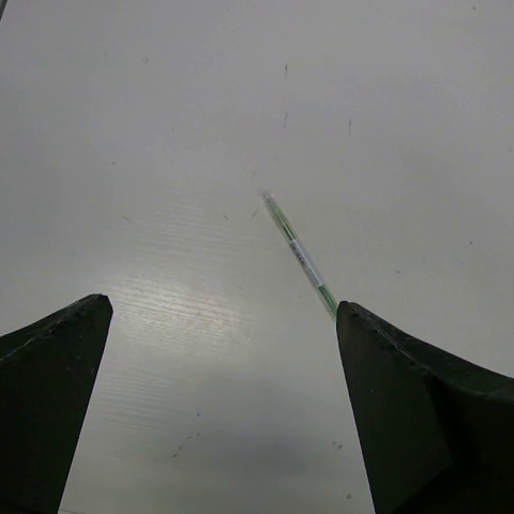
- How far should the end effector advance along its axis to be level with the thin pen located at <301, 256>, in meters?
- 0.159 meters.
